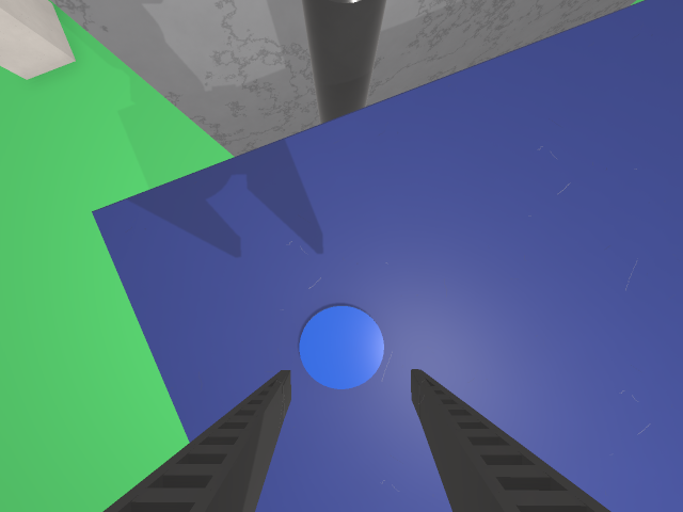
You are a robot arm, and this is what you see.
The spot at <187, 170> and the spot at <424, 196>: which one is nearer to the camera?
spot at <424, 196>

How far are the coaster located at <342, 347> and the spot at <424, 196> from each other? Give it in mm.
171

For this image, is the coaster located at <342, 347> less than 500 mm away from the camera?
Yes

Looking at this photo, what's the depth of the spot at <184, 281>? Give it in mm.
250

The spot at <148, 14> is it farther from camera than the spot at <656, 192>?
Yes

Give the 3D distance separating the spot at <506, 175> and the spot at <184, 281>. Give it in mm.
339

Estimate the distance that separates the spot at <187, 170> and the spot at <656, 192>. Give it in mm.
1166

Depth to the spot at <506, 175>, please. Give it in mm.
249

